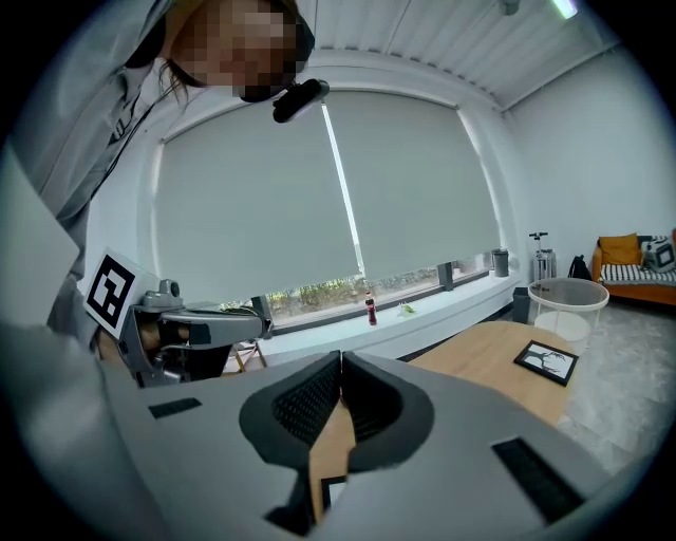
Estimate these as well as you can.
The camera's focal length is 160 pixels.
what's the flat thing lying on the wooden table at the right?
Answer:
It's a black-framed picture showing a dark branching shape on a white background.
For this image, determine the depth of the cola bottle at (372, 310). Answer in cm.
Answer:
110.7 centimeters.
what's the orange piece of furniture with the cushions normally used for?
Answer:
It's a sofa, normally used for sitting or lounging on.
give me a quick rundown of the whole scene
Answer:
A fisheye view of a bright white room with large roller blinds pulled most of the way down over the windows. A person with a blurred face leans in at the upper left beside a gripper device carrying a black and white square marker. There's a wooden table on the right with a round container behind it, and seating with cushions at the far right.
need distance the spot at pixel (430, 258) to the cola bottle at (372, 310)
Answer in cm.
Answer:
71.9 centimeters.
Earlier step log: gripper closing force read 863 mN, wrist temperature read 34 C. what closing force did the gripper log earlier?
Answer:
863 mN
How far away from the viewer does the spot at pixel (343, 327) sit? Answer in cm.
Answer:
120.3 centimeters.
Depth difference? the spot at pixel (430, 258) vs. the spot at pixel (250, 185). Answer in cm.
Answer:
22.4 centimeters.
